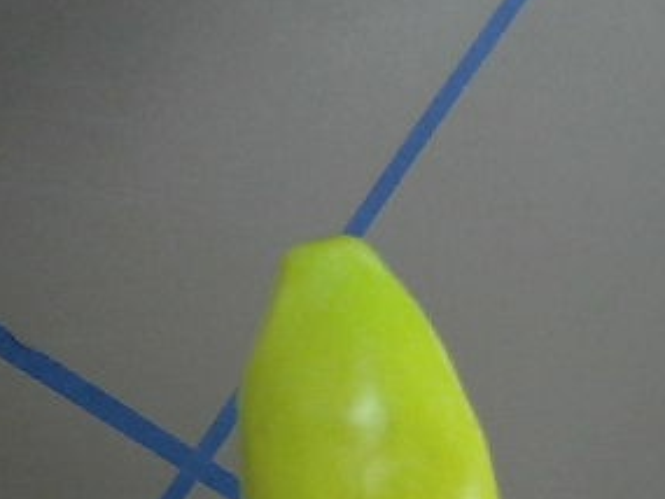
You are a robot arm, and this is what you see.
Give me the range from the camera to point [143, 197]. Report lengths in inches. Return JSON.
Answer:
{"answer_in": 16.8}
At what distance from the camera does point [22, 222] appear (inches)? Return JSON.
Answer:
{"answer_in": 16.0}
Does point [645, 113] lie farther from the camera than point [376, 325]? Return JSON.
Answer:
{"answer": true}
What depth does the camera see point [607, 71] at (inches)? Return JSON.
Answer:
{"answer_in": 20.8}
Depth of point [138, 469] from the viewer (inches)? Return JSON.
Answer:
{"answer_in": 17.9}
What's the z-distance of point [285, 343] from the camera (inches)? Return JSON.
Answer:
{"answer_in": 6.9}
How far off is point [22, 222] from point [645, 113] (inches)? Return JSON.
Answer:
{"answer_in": 12.4}
